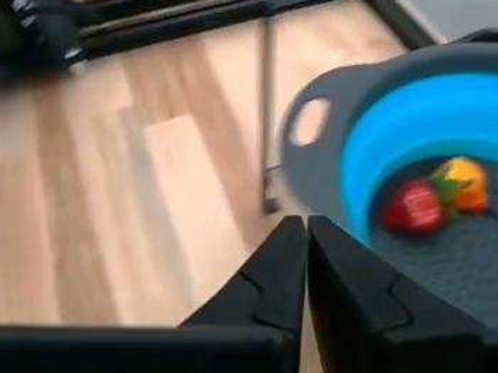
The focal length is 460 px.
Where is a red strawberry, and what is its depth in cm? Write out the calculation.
Location: (413, 212)
Endpoints: (386, 206), (440, 206)
Span in the image = 440 - 386 = 54 px
True span ≈ 3.0 cm
Distance from the camera = focal length · true span / span in the image = 460 · 3.0 / 54 = 25.6 cm
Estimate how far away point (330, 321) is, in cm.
8.2
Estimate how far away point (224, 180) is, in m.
0.370
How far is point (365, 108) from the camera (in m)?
0.254
